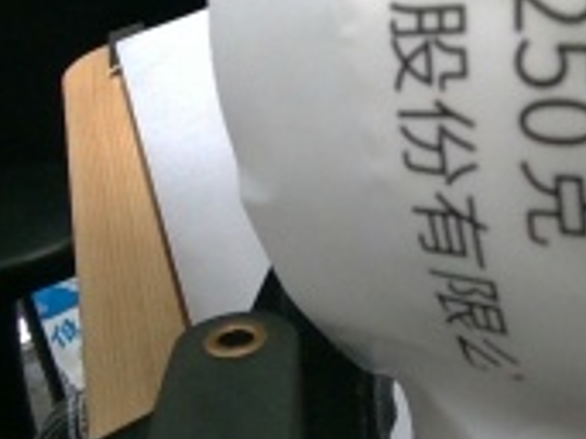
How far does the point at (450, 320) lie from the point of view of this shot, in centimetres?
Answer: That's 6.9 centimetres.
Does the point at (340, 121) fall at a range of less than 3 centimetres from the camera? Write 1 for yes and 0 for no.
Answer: 0
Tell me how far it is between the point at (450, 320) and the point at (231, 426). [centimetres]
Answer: Just about 2.1 centimetres.
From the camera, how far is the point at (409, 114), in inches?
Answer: It's 2.3 inches away.
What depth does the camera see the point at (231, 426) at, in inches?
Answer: Around 2.7 inches.
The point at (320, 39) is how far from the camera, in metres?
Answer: About 0.063 metres from the camera.
